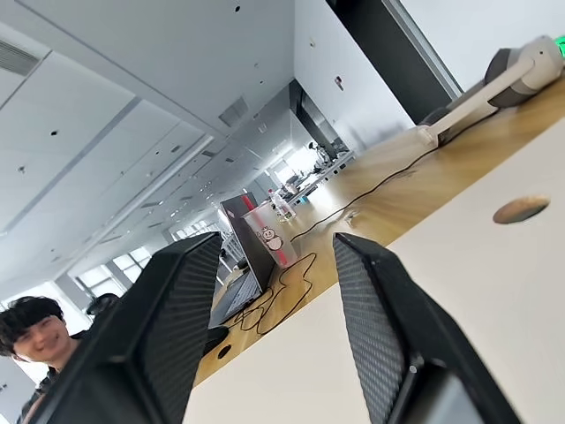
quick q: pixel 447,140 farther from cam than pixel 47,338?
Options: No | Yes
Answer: No
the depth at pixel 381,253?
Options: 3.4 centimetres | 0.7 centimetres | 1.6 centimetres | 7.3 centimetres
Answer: 7.3 centimetres
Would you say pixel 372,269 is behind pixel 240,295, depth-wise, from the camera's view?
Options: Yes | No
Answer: No
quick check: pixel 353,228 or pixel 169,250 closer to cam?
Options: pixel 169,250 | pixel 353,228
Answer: pixel 169,250
